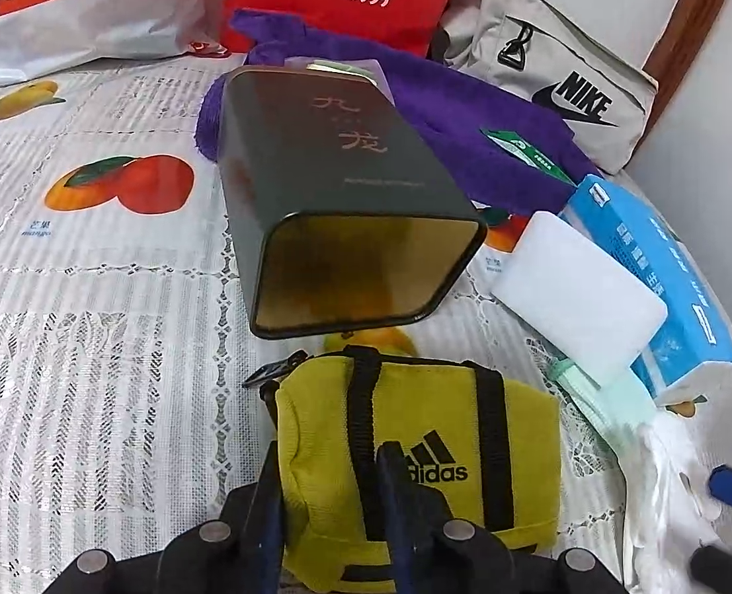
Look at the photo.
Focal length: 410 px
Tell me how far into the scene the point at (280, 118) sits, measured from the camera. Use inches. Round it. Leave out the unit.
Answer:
6
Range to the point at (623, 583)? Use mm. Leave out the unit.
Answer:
124
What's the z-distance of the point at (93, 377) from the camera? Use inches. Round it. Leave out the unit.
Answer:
5
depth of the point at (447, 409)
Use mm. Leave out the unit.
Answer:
129
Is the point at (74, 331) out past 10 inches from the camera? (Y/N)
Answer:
N
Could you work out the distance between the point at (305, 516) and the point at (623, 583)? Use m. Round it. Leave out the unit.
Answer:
0.16
